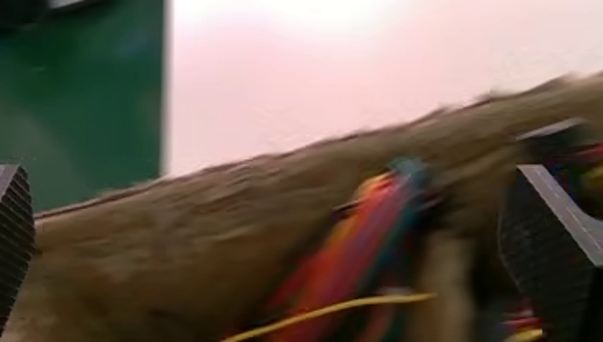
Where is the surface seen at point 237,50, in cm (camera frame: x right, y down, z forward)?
(-6.7, -12.4, 72.6)

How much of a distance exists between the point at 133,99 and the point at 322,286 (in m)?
1.568

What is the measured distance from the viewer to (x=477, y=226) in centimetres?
26.1

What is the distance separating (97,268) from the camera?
273 millimetres

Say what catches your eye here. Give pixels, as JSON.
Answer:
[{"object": "wires", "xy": [339, 283]}]

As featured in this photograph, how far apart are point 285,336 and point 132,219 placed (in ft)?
0.228

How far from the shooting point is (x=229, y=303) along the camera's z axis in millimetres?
289

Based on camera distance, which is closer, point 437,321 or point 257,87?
point 437,321

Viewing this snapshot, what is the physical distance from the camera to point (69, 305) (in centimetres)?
27.4

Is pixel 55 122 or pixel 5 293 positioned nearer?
pixel 5 293

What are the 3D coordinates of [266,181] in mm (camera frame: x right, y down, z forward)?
(-13, 4, 255)

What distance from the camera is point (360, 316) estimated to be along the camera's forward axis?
25.4 cm

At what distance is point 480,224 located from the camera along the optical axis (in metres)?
0.261

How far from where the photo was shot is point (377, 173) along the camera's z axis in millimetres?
254

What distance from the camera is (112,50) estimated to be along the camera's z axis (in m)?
1.879

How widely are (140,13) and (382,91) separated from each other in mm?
1442

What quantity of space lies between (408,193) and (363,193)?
0.057 ft

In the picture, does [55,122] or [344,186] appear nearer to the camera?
[344,186]
